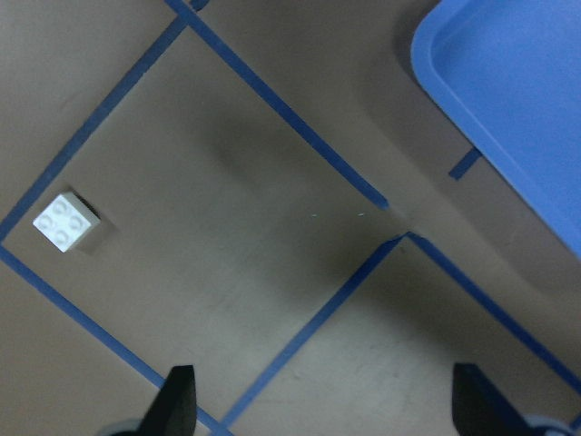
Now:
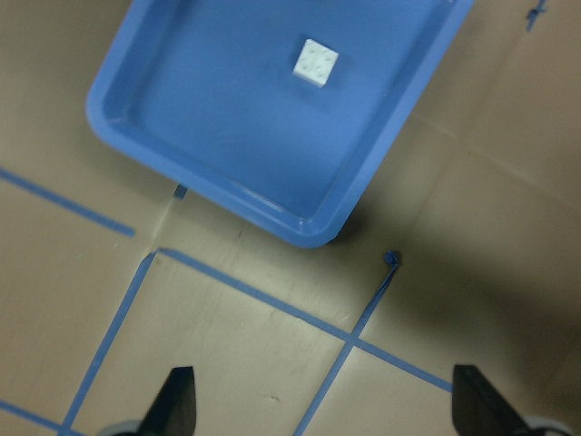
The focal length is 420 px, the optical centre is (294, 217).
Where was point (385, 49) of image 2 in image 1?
out of view
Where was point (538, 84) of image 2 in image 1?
out of view
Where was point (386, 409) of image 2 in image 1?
out of view
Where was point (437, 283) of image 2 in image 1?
out of view
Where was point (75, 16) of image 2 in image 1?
out of view
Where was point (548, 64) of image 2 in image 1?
out of view
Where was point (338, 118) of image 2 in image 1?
out of view
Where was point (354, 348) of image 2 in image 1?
out of view
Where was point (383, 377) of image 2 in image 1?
out of view
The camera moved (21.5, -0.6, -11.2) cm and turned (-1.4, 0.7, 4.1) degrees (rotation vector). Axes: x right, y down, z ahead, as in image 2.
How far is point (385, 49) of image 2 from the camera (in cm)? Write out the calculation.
Same point in image 1: out of view, so can't triangulate
Estimated depth ≈ 44.2 cm
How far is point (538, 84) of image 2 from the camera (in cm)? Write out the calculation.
Same point in image 1: out of view, so can't triangulate
Estimated depth ≈ 45.6 cm
